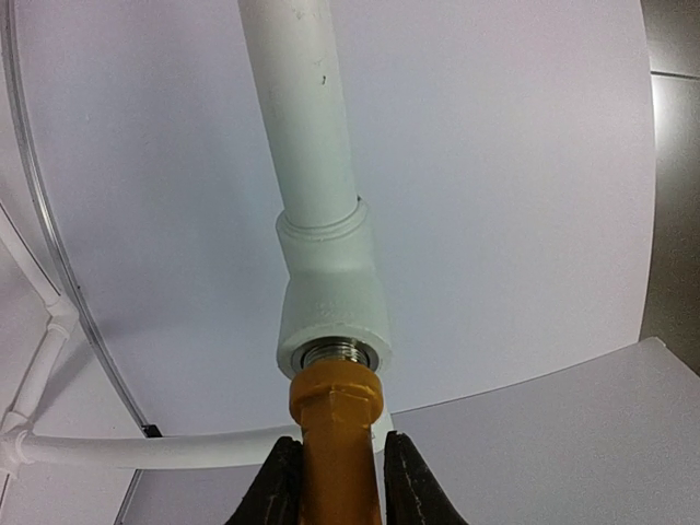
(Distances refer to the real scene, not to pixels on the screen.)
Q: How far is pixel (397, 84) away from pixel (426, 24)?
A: 86 millimetres
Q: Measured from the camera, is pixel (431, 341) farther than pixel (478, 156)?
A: yes
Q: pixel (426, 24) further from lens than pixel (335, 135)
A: yes
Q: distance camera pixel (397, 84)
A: 407 millimetres
